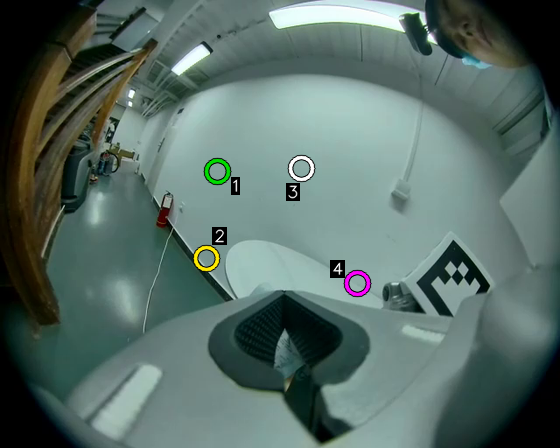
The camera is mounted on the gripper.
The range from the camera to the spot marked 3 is 781 mm.
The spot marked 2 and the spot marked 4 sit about 1171 mm from each other.
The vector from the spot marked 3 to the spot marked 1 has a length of 769 mm.
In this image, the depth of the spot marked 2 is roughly 1079 mm.
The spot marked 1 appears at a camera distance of 1075 mm.
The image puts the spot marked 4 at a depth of 634 mm.
